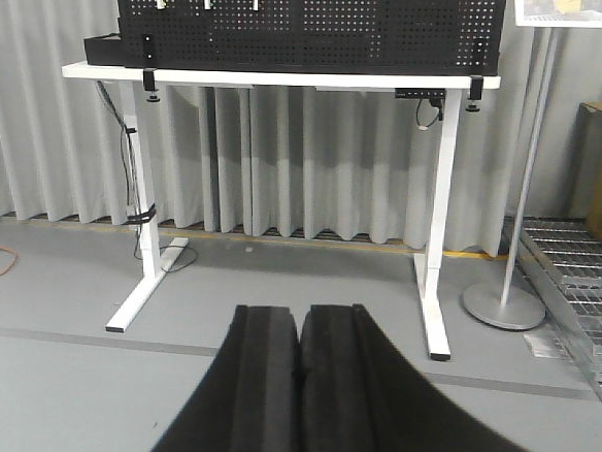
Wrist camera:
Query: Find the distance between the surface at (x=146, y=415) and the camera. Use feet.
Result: 4.4 feet
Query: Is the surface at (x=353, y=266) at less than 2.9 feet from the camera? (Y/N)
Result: N
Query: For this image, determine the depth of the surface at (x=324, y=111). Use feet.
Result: 6.7 feet
